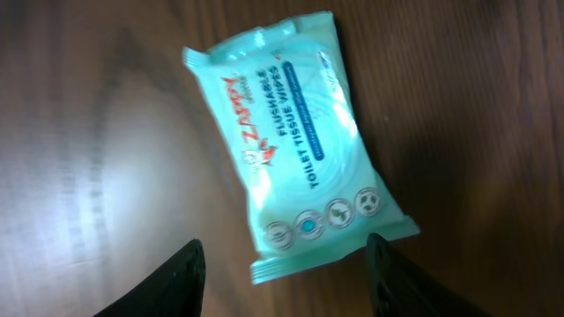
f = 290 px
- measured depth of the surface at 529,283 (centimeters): 17.6
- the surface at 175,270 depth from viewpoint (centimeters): 7.2
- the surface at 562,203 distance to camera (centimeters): 17.8
